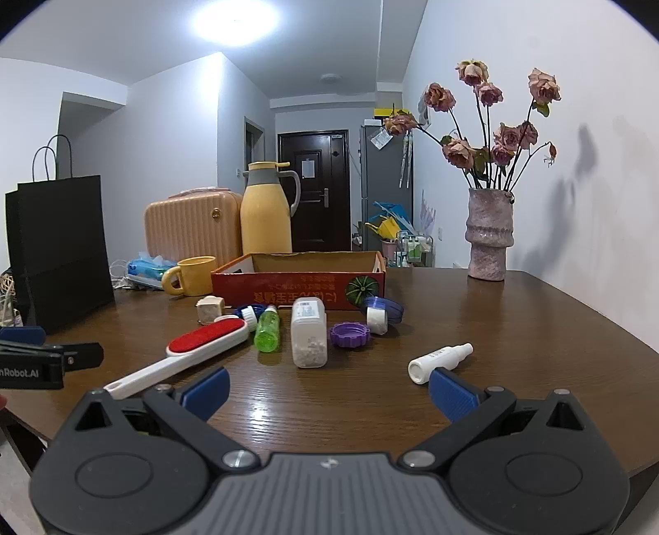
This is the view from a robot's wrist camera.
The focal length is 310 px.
front-most of the surface at (470, 217), the surface at (366, 245) = surface at (470, 217)
estimated depth of the surface at (278, 80) (cm) = 345.0
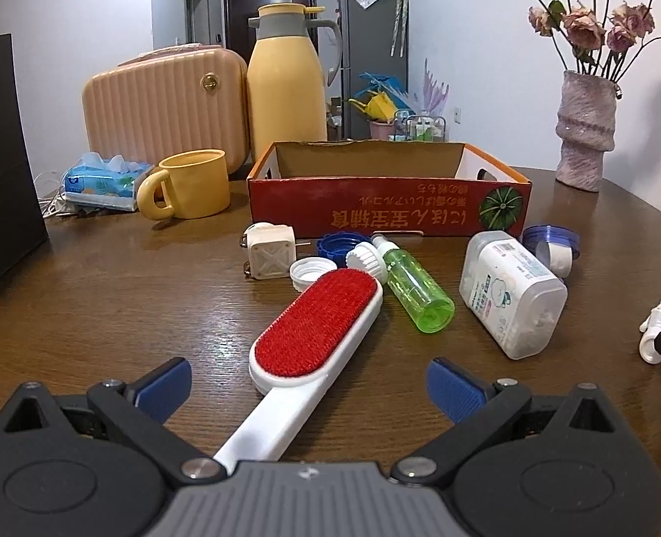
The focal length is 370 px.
front-most of the surface at (33, 158), the surface at (485, 128) = surface at (485, 128)
estimated depth of the surface at (23, 253) (cm) = 39.3
